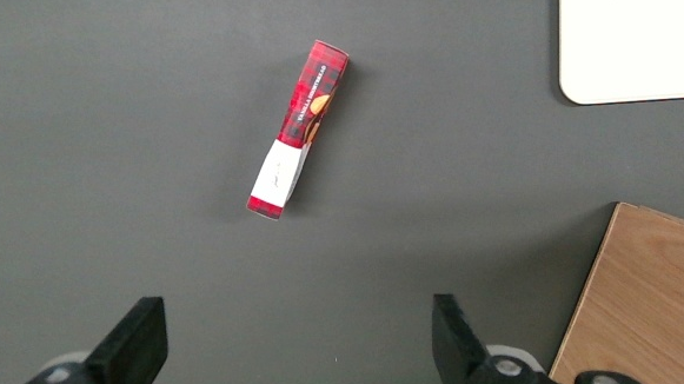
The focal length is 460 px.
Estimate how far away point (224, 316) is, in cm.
66.1
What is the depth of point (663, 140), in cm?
60.8
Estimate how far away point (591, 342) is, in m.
0.590
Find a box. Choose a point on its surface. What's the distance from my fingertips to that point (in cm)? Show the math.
Where the fingertips would meet: pixel (295, 298), depth ≈ 16.3 cm
Box: pixel (299, 127), depth ≈ 52.3 cm
Forward = object depth - fingertip depth = 52.3 - 16.3 = 36.0 cm
Right of the fingertips ≈ -2.2 cm
Down from the fingertips ≈ -8.0 cm
Total distance = √(forward² + right² + down²) = √(36.0² + (-2.2)² + (-8.0)²) = 36.9 cm
